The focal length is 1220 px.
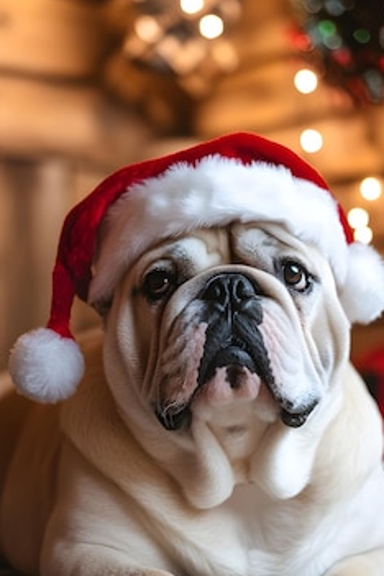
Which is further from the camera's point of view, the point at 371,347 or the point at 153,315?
the point at 371,347

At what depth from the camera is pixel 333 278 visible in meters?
1.71

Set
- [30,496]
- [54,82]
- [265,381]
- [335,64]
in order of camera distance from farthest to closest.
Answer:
[54,82] > [335,64] > [30,496] > [265,381]

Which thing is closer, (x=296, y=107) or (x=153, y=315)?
(x=153, y=315)

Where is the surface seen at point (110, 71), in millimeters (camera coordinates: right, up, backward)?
(-227, 605, -3405)

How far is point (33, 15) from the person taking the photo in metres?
3.24

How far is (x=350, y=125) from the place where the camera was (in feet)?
9.89

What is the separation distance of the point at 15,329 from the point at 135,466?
1634 mm

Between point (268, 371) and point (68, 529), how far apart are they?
374 millimetres

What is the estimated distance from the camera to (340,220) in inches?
68.0

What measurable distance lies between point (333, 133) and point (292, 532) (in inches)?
64.0

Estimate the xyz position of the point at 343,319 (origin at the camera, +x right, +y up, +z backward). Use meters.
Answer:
(0.20, -0.04, -1.62)

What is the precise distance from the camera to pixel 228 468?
1.57 m

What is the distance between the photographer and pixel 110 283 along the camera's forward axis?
5.45 feet

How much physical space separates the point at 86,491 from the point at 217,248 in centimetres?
37

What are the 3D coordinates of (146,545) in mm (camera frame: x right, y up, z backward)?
(-59, -340, -1603)

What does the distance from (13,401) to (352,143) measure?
48.5 inches

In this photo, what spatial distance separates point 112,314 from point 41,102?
69.0 inches

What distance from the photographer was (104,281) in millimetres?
1665

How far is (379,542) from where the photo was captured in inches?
68.4

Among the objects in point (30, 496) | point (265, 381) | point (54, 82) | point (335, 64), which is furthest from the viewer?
point (54, 82)

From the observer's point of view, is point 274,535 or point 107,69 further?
point 107,69

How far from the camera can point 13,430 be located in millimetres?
2123
